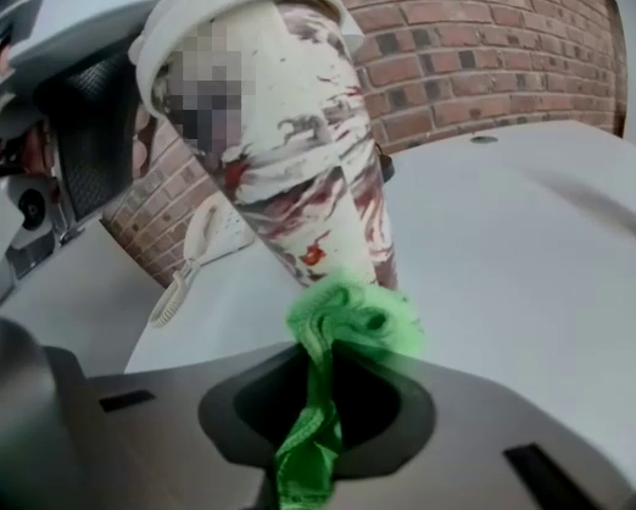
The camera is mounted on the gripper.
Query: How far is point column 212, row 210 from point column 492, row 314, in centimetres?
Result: 48.7 cm
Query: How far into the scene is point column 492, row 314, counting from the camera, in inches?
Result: 3.7 in
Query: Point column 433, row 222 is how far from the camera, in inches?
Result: 6.9 in
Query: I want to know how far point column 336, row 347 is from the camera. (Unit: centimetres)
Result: 9.7 cm
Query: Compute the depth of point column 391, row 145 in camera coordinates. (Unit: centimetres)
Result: 36.3 cm
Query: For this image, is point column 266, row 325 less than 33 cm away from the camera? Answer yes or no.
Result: yes
